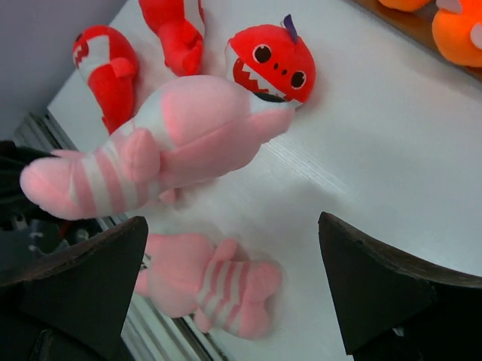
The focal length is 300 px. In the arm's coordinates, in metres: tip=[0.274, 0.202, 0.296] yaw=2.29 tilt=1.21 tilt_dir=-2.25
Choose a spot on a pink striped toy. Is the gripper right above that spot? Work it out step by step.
Pink striped toy: pixel (191, 277)
Where the gripper would land: (326, 252)
Offset right in the image ≈ -0.153 m
Offset up in the image ≈ -0.029 m
Image right, in the arm's axes = (cos(yaw), sin(yaw)) = (cos(2.29), sin(2.29)) = (-0.659, 0.752)
Image up, in the arm's axes = (-sin(yaw), cos(yaw)) = (-0.752, -0.659)
Move = offset right × image right + offset up × image up = -0.153 × (-0.659, 0.752) + (-0.029) × (-0.752, -0.659) = (0.123, -0.096) m
Goal = tip + move = (0.274, 0.202) + (0.123, -0.096) = (0.397, 0.106) m
Length of the move = √(0.123² + (-0.096)²) = 0.156 m
Lined up (within 0.02 m)? 0.156 ≥ 0.02, so no
